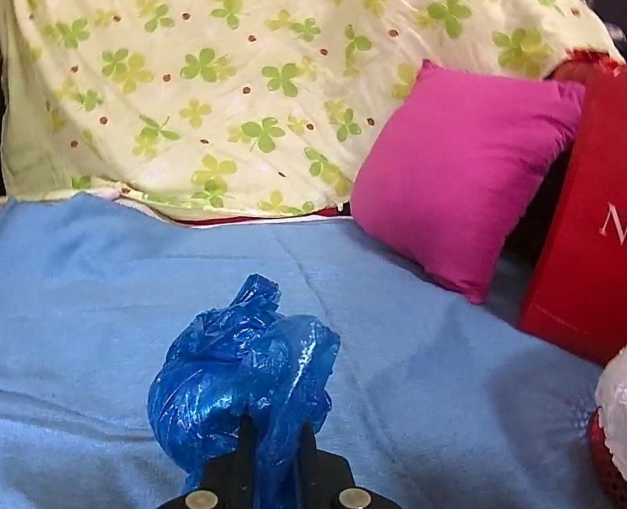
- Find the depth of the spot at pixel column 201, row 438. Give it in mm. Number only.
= 103
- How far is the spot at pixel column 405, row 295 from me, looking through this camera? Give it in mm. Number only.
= 512
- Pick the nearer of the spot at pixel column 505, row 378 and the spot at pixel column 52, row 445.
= spot at pixel column 52, row 445
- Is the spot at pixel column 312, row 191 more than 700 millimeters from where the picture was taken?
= yes
